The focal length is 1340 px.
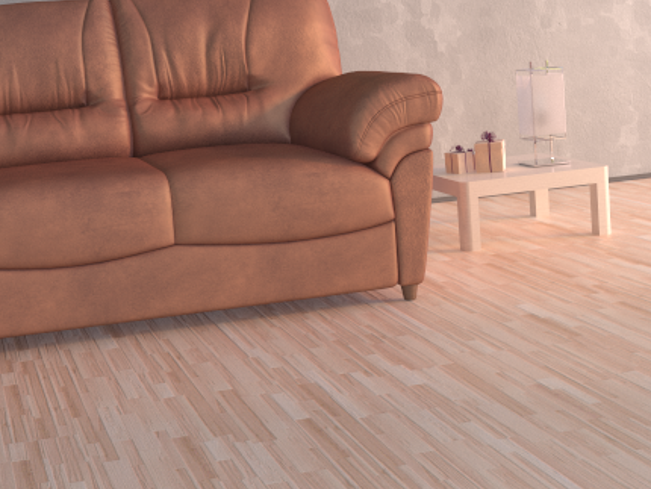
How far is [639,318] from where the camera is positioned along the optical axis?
140 inches

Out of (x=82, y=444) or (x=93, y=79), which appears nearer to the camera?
(x=82, y=444)

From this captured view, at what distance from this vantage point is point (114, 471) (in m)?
2.63

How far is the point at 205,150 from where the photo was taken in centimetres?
410

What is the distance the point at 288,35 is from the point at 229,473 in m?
2.16

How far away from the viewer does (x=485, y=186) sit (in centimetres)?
460

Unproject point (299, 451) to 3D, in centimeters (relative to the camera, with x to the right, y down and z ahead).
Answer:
(-5, 41, 268)

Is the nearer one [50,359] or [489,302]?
[50,359]

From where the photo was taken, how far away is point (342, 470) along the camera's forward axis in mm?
2561

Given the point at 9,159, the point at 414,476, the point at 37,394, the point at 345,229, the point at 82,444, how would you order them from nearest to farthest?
the point at 414,476, the point at 82,444, the point at 37,394, the point at 345,229, the point at 9,159

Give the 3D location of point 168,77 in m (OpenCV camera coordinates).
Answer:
(-0.51, -0.54, 4.32)

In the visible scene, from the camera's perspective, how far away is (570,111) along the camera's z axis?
5.89 m

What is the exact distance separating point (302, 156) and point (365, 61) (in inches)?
72.5

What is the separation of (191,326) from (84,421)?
34.2 inches

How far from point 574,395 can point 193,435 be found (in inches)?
32.2

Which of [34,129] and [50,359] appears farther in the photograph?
[34,129]

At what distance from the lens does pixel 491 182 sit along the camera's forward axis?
460cm

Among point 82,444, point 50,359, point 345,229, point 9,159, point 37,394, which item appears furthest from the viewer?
point 9,159

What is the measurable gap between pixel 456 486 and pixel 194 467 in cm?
52

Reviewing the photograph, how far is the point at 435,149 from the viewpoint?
574cm

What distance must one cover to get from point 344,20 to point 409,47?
1.01 ft

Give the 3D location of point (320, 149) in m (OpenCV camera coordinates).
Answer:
(-0.02, -0.29, 4.09)

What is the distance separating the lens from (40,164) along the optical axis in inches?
160
